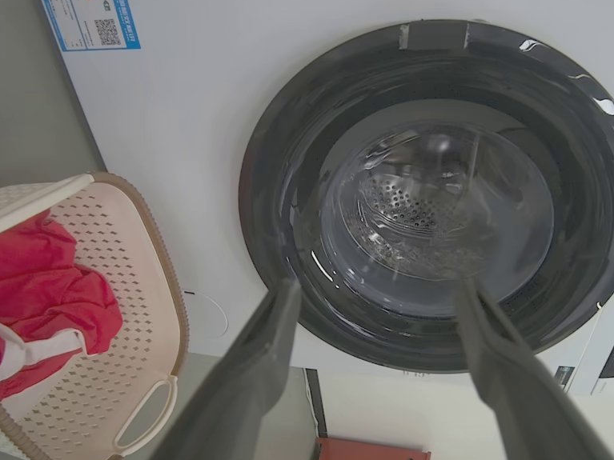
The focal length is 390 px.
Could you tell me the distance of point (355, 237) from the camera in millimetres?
611

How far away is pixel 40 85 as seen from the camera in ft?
1.883

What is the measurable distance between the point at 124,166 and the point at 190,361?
1.493 feet

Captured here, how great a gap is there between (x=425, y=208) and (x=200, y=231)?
342mm

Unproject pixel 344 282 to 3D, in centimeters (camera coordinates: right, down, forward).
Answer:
(5.9, 8.4, 62.2)

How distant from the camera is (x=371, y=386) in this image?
1592 mm

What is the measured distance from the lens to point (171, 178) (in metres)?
0.611

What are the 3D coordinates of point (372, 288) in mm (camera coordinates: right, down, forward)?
(105, 95, 628)

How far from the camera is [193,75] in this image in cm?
52.4

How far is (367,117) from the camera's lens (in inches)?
18.61

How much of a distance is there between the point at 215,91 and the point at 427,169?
28.4 centimetres

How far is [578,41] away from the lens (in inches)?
14.50

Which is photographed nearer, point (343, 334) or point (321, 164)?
point (321, 164)

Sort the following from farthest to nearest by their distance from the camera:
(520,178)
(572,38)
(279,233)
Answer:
(279,233) → (520,178) → (572,38)

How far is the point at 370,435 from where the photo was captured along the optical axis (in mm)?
1731

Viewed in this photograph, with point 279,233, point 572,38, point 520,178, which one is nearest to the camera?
point 572,38

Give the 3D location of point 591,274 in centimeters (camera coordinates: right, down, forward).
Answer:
(36.6, 5.6, 45.1)

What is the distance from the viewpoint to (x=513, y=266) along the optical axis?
0.524 meters

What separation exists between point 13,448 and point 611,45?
0.712 m

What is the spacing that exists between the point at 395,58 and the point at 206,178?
12.20 inches

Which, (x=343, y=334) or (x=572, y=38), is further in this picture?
(x=343, y=334)

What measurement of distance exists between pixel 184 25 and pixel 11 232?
0.307 metres

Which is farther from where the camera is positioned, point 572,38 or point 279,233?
point 279,233
